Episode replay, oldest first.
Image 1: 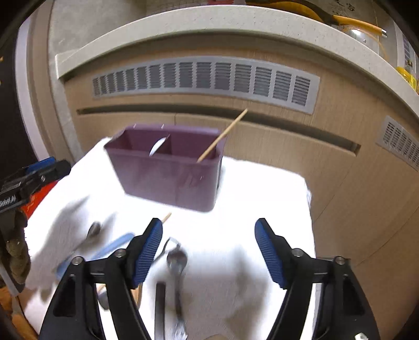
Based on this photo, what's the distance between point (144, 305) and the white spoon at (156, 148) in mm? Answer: Around 226 mm.
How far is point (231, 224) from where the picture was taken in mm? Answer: Around 241 mm.
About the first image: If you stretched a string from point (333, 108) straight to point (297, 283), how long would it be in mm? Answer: Around 318 mm.
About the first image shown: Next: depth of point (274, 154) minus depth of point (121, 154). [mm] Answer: Around 122 mm.
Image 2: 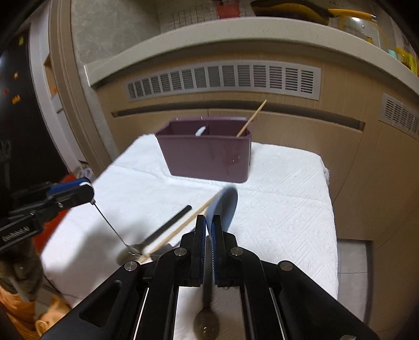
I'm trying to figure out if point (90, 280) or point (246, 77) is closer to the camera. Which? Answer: Point (90, 280).
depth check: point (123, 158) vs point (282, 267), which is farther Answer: Point (123, 158).
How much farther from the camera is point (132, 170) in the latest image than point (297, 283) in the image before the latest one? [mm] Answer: 350 mm.
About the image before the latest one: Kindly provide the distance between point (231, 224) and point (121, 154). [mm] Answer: Around 196 mm.
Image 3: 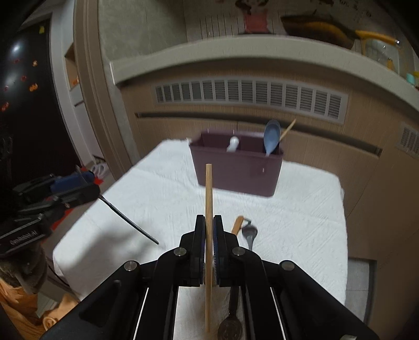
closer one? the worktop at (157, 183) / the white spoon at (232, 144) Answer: The white spoon.
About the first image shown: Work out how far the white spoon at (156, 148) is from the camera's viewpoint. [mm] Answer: Around 238 mm.
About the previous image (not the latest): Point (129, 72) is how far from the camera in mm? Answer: Around 399 mm.
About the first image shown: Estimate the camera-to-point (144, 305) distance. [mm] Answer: Around 142 mm.
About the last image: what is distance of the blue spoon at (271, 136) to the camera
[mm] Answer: Around 305 mm.
